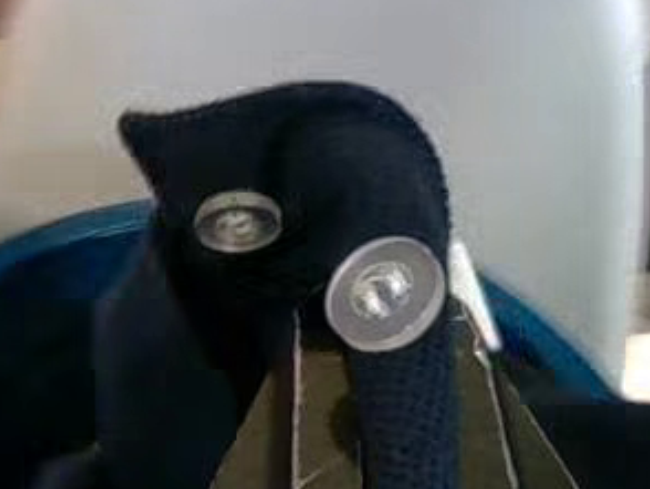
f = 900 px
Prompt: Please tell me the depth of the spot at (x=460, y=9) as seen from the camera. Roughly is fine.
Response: Close to 40cm.

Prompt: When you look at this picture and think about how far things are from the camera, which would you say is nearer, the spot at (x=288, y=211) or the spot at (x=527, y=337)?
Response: The nearer one is the spot at (x=288, y=211).

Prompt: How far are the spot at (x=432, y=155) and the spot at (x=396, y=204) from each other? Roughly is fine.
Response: About 1cm, straight-line.

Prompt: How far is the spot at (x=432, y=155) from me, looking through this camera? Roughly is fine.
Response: It's about 10cm away.

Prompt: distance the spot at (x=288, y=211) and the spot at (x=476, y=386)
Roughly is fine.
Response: Best guess: 3cm.

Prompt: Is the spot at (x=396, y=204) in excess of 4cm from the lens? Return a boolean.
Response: True

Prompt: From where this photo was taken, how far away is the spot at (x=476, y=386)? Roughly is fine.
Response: About 8cm.

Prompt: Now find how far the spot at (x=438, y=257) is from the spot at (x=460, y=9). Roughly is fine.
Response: About 33cm.

